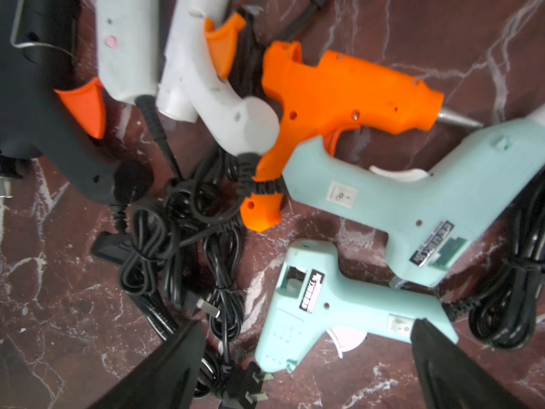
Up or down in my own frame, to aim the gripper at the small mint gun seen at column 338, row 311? down
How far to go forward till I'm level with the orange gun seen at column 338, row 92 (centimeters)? roughly 7.9 cm
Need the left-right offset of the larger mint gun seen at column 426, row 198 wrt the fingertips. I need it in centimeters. 6.5 cm to the right
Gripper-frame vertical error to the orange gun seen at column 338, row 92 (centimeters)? 8.1 cm up
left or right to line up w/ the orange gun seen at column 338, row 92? right
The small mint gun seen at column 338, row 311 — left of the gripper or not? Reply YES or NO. NO
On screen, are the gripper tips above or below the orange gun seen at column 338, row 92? below
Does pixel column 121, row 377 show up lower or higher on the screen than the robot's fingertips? lower
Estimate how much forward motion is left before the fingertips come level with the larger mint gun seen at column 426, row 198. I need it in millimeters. roughly 50 mm
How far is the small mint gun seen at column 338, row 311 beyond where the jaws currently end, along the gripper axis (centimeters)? roughly 4.3 cm
